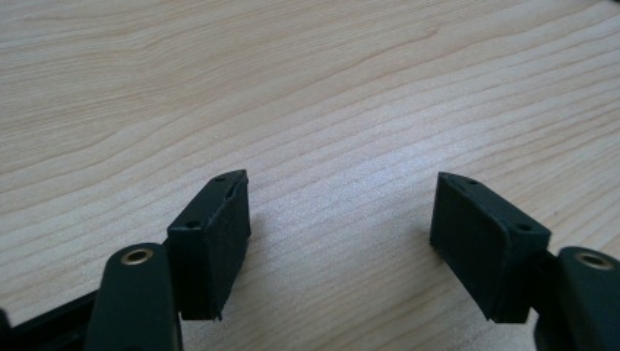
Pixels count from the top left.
**does the spot at pixel (x=209, y=215) exceed 100 mm in distance from the camera
Write 1 for yes and 0 for no.**
0

**Pick the nearer of the spot at pixel (x=307, y=60) and the spot at pixel (x=595, y=217).**
the spot at pixel (x=595, y=217)

**Which is the far one, the spot at pixel (x=195, y=44) or the spot at pixel (x=341, y=313)?**
the spot at pixel (x=195, y=44)

